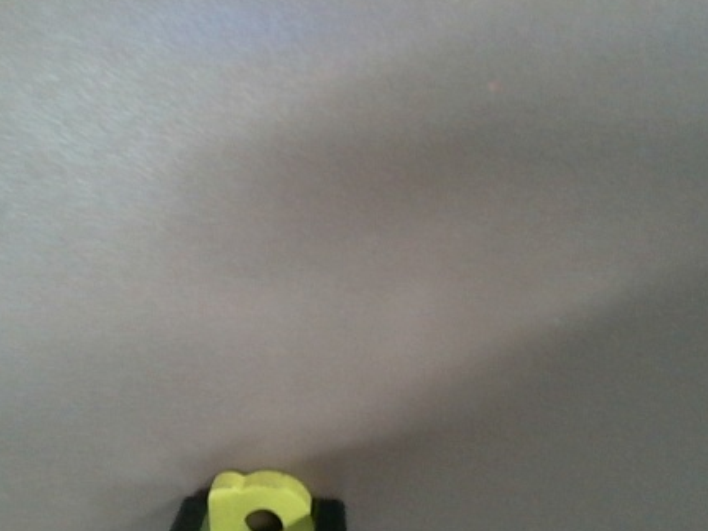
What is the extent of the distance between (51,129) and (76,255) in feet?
0.09

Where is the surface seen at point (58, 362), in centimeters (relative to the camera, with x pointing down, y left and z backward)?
(2.3, 7.0, -14.5)

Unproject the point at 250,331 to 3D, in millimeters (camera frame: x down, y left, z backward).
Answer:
(15, 24, -144)

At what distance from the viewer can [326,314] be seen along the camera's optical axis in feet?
0.47

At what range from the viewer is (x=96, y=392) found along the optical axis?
0.480 ft

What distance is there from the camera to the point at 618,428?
14.9 centimetres

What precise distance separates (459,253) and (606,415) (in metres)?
0.05

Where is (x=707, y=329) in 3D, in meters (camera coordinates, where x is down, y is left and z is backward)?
(0.014, -0.078, -0.144)

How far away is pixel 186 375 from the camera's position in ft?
0.48

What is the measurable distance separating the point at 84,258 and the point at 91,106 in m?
0.03

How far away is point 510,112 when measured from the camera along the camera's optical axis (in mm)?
136

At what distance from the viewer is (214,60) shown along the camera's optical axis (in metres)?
0.13

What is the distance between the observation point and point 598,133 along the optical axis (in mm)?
136

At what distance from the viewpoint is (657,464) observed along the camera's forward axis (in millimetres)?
151

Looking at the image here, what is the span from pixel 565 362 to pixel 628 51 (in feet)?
0.22

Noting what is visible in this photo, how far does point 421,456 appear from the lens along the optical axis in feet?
0.49

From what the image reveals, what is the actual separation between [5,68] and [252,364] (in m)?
0.08
